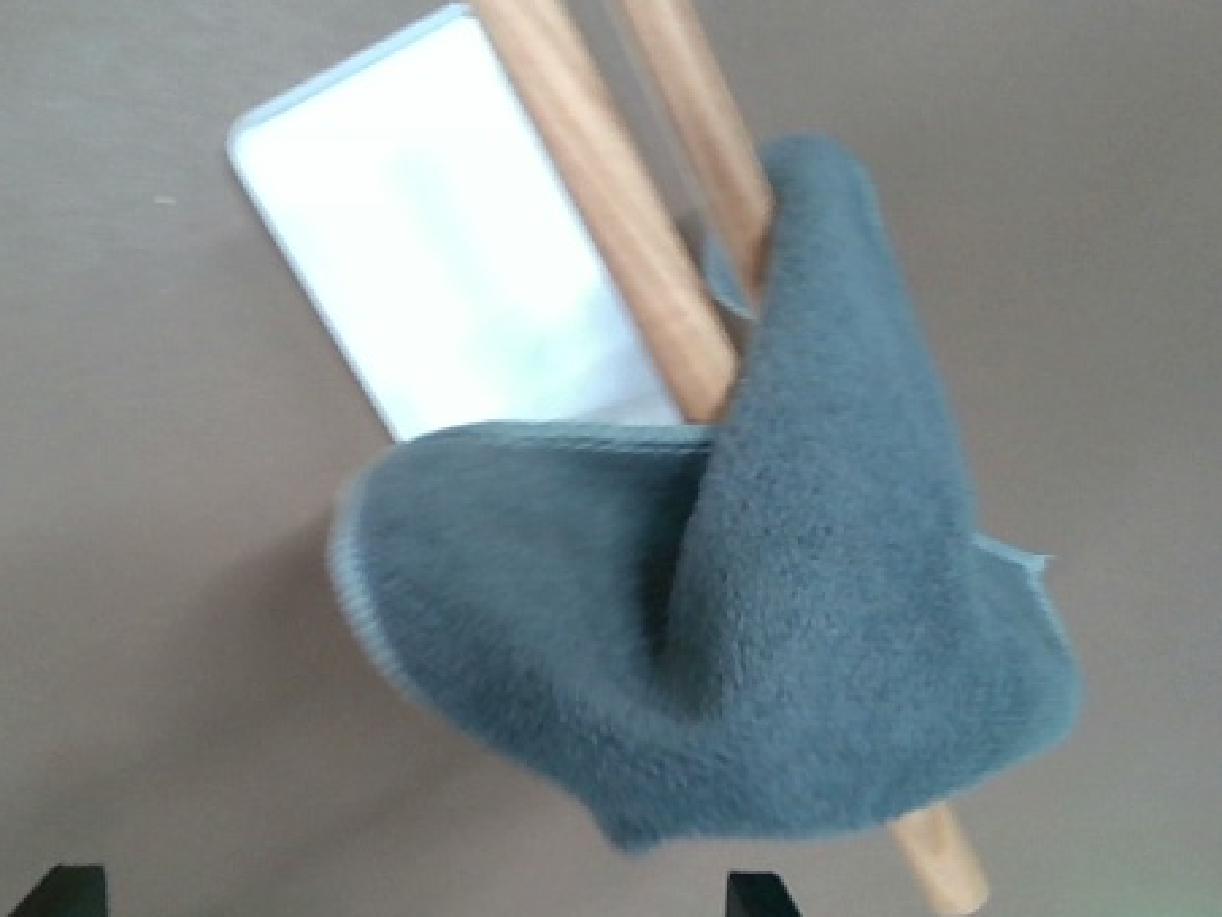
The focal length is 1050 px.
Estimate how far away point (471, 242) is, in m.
0.310
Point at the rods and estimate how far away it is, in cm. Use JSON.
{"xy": [563, 104], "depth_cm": 18.1}
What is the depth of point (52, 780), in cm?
29.2
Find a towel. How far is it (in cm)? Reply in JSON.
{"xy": [804, 623], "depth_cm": 16.9}
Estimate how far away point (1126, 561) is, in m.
0.414
